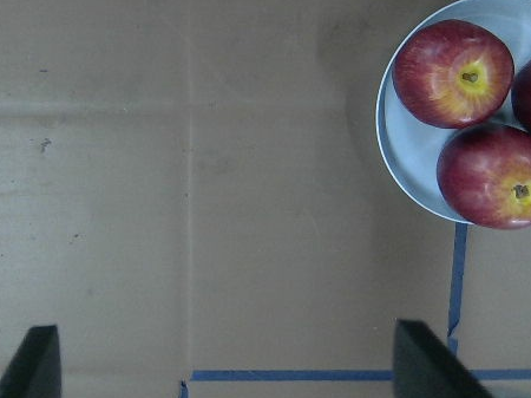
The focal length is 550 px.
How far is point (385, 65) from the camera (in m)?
0.446
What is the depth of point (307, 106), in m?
0.451
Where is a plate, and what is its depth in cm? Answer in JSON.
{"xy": [523, 20], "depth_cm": 43.4}
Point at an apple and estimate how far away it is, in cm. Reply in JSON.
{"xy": [454, 67], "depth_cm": 37.7}
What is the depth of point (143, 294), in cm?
47.3
